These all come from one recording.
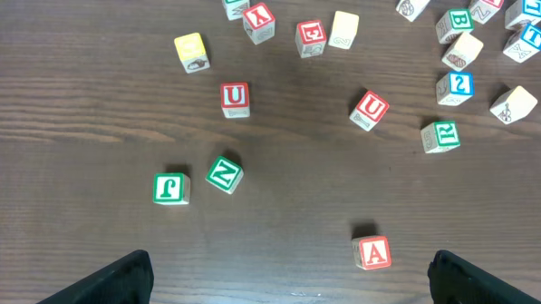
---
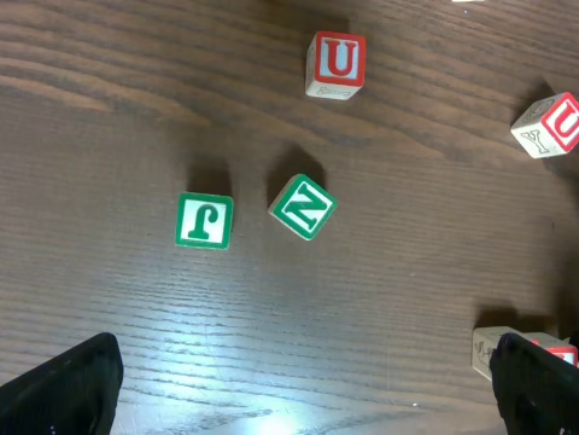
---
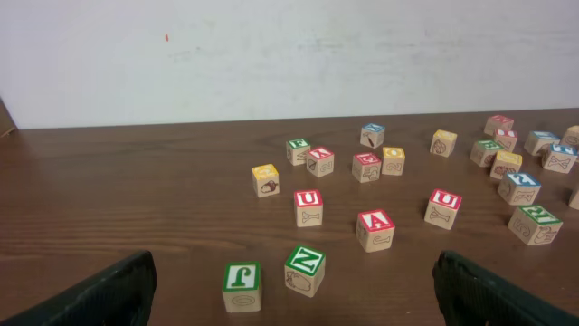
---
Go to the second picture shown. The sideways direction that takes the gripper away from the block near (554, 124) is left.
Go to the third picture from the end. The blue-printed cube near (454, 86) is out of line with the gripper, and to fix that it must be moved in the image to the left.
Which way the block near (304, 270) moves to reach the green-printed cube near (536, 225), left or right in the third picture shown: right.
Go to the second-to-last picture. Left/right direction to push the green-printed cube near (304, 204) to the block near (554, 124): right.
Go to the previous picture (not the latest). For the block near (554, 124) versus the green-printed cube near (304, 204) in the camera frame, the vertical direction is up.
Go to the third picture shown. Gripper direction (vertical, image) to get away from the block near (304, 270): up.
